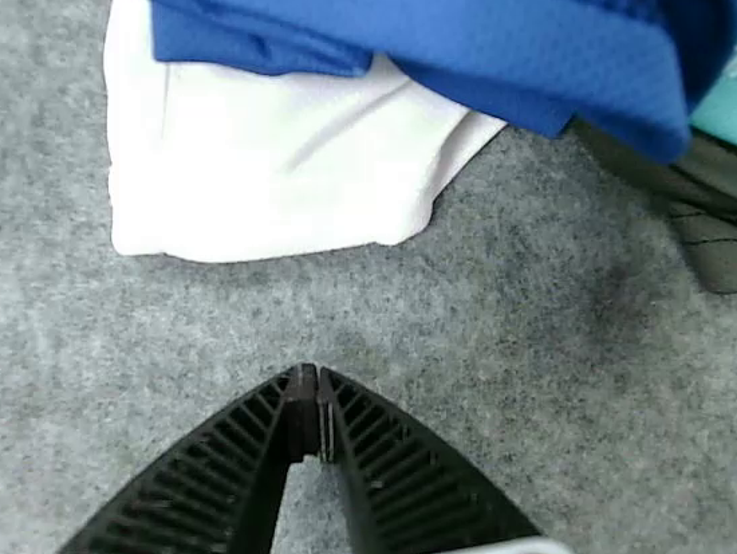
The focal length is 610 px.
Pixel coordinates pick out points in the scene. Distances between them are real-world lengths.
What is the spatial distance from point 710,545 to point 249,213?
0.399ft

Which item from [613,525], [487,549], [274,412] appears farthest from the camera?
[613,525]

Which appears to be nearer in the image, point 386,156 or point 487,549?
point 487,549

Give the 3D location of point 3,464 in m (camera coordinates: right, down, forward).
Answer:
(-0.082, 0.042, 0.133)

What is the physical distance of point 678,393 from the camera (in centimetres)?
13.6

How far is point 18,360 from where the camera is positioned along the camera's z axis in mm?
136

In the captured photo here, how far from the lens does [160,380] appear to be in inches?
5.32

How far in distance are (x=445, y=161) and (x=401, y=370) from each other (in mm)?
48

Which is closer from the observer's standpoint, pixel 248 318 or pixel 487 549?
pixel 487 549

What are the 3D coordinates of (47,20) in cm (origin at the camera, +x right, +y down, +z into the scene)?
(-7.8, -6.2, 14.6)

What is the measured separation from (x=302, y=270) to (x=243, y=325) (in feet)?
0.060

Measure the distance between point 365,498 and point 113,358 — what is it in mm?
76

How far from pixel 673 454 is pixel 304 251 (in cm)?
9.1

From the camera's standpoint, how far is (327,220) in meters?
0.135

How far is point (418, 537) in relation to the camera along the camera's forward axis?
0.081 metres

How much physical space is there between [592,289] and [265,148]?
7.9 cm

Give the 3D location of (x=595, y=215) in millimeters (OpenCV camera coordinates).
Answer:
(51, -14, 141)

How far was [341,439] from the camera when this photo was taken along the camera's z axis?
103 mm

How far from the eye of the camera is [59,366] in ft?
0.445

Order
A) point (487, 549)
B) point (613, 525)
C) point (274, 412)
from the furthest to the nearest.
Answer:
point (613, 525)
point (274, 412)
point (487, 549)

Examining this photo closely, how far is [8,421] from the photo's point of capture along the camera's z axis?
134mm

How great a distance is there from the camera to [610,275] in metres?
0.139

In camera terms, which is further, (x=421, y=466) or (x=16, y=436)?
(x=16, y=436)
